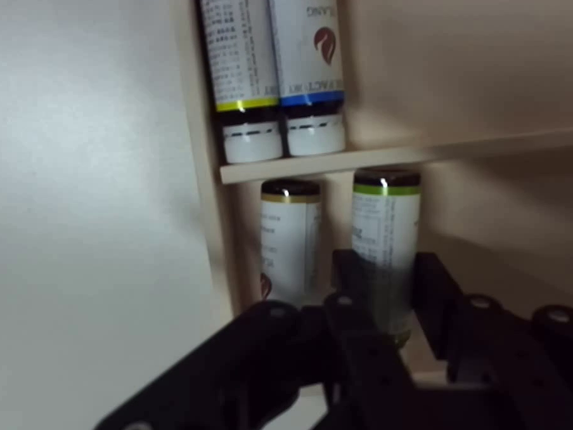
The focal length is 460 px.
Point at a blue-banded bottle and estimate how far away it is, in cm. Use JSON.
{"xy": [308, 54], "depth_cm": 16.3}
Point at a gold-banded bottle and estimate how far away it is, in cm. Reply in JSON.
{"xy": [288, 241], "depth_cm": 18.0}
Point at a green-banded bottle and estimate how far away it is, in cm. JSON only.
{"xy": [384, 219], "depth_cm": 16.1}
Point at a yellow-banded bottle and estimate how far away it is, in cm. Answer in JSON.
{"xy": [244, 58], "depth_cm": 16.1}
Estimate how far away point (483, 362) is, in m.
0.101
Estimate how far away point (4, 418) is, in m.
0.216
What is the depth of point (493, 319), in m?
0.118
